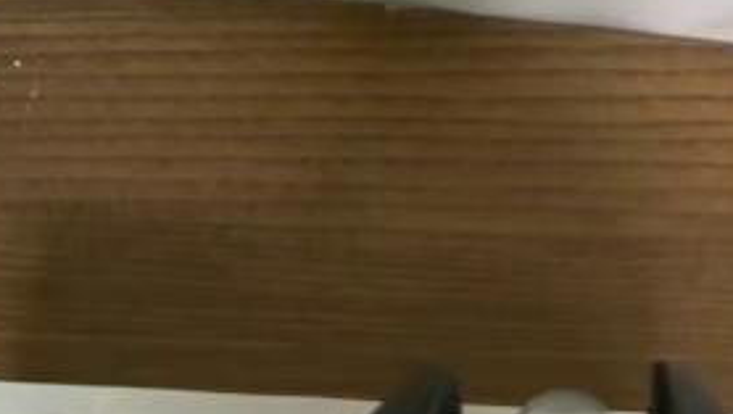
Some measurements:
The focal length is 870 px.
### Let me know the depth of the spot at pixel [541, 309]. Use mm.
263 mm

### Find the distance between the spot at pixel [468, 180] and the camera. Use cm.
27.9 cm

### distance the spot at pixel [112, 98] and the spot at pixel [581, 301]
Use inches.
6.4 in

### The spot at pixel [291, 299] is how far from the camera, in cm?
26.8 cm

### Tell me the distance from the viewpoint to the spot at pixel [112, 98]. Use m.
0.295 m

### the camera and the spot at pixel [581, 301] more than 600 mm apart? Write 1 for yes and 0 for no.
0

